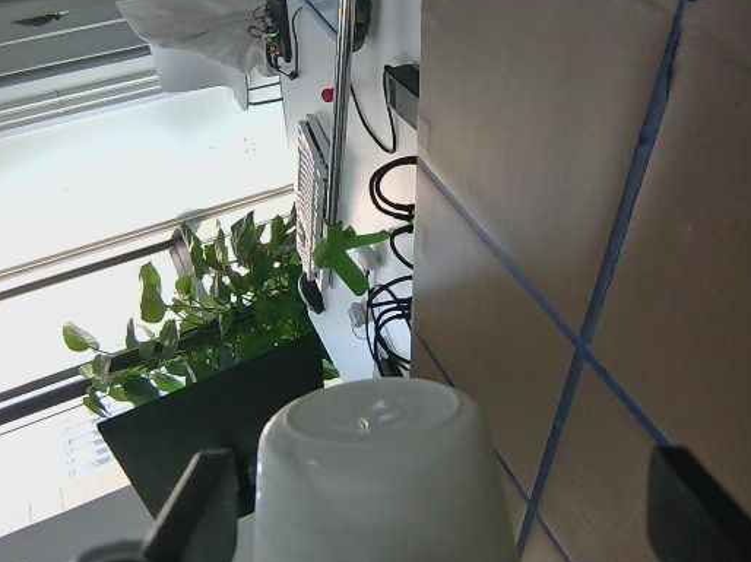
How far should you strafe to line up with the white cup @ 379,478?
The off-center distance of the white cup @ 379,478 from the gripper centerline is 0.5 inches left.
